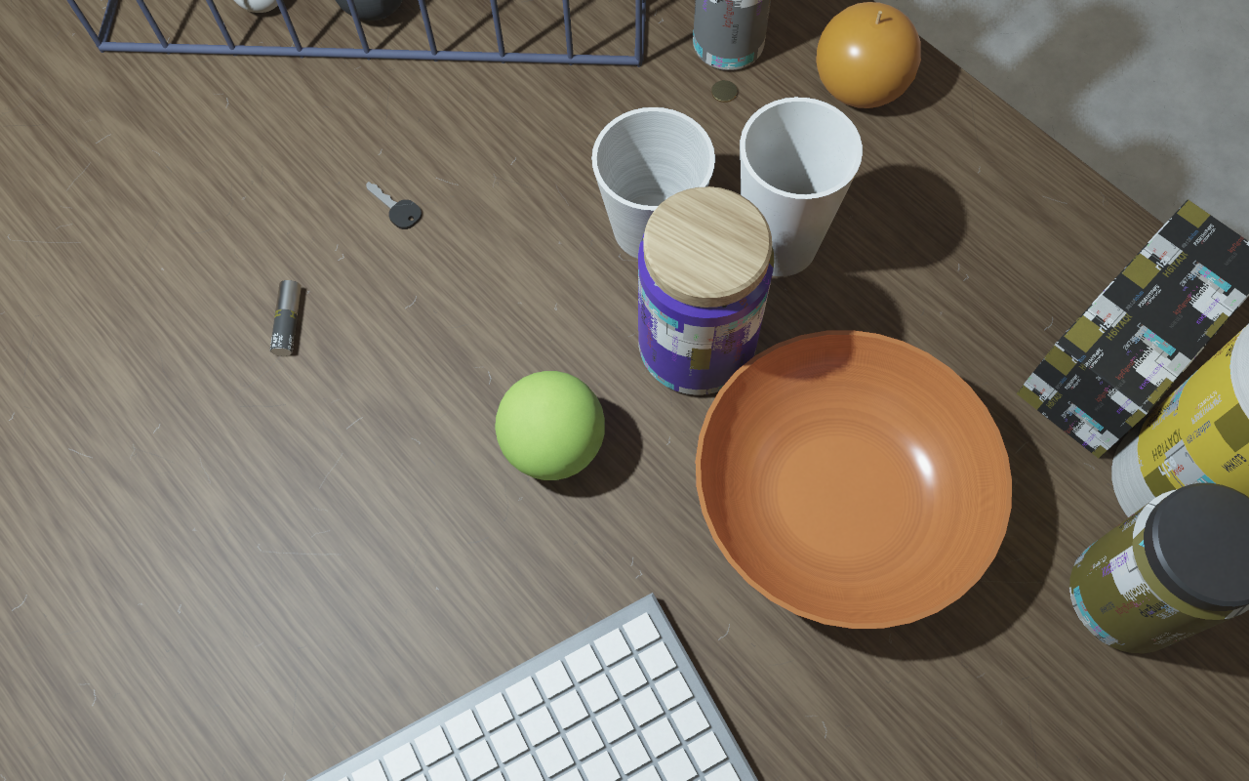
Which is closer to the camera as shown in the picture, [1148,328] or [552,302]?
[1148,328]

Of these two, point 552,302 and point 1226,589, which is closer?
point 1226,589

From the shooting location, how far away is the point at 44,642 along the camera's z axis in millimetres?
674

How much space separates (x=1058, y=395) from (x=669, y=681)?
29.5cm

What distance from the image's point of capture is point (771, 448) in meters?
0.710

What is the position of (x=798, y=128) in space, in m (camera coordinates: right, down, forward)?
(0.109, -0.164, 0.706)

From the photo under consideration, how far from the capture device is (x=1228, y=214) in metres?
1.768

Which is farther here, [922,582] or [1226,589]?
[922,582]

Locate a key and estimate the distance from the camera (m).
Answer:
(398, 209), 0.787 m

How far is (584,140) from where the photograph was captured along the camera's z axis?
2.664 feet

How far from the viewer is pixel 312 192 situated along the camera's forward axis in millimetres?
797

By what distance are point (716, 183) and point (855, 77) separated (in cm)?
11.7

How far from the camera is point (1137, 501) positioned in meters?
0.679

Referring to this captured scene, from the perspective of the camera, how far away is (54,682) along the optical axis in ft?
2.181

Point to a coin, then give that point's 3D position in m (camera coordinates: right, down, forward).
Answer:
(724, 91), at (0.073, -0.218, 0.825)

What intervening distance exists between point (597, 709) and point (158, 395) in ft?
1.157

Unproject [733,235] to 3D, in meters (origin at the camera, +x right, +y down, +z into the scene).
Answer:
(0.060, -0.085, 0.623)

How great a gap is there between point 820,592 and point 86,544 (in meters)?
0.449

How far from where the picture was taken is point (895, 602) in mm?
651
